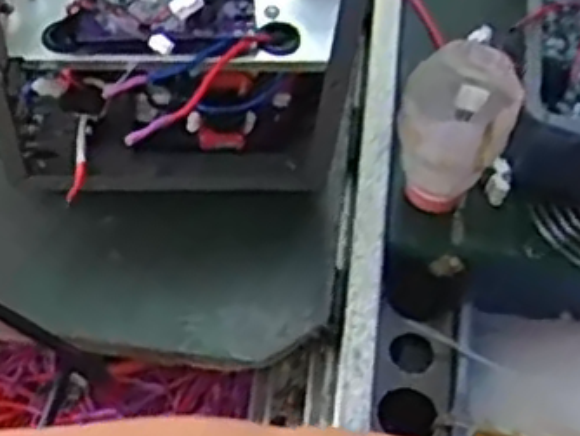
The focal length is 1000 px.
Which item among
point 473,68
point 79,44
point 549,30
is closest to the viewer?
point 79,44

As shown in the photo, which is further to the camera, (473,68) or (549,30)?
(549,30)

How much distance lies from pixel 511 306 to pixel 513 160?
0.374ft

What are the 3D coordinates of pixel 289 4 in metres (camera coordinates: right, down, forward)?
(-0.001, -0.128, 0.621)

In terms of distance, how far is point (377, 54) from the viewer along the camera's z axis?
78.0 cm

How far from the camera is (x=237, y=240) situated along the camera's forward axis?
673 mm

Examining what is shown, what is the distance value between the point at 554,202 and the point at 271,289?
0.199m

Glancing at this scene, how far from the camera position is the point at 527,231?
0.685 metres

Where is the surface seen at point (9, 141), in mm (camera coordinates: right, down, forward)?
(-174, -47, 617)

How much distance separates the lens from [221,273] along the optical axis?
0.665 meters

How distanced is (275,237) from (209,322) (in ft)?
0.287

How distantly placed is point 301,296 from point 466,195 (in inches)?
5.28

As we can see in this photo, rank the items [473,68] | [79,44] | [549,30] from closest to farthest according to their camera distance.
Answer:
[79,44] < [473,68] < [549,30]

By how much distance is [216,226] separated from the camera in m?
0.672

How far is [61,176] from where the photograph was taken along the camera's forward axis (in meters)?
0.642

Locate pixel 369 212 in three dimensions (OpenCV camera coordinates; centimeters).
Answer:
(5.4, -0.3, 69.7)

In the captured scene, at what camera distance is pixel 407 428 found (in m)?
0.660

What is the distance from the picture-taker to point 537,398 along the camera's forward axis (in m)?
0.686

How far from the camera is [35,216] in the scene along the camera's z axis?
64.1cm

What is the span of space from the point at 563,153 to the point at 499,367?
0.149 m

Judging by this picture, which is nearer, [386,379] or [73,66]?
[73,66]

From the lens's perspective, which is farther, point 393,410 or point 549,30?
point 549,30

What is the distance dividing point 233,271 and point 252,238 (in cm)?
2.7
